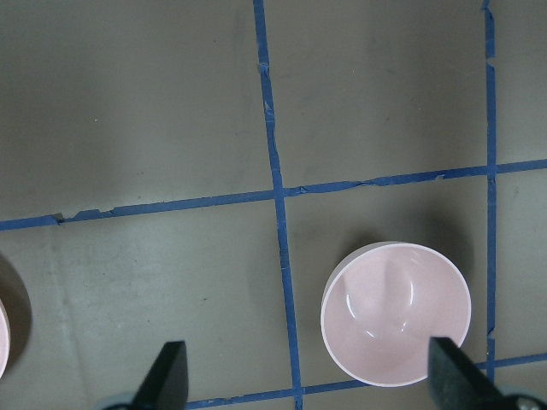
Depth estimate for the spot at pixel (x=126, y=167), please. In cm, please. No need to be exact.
41
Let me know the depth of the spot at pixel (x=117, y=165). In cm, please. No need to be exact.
41
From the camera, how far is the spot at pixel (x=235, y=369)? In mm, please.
456
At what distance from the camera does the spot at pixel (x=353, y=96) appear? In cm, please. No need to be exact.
41
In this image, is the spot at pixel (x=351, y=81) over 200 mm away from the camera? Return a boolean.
true
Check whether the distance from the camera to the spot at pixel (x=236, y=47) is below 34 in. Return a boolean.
true
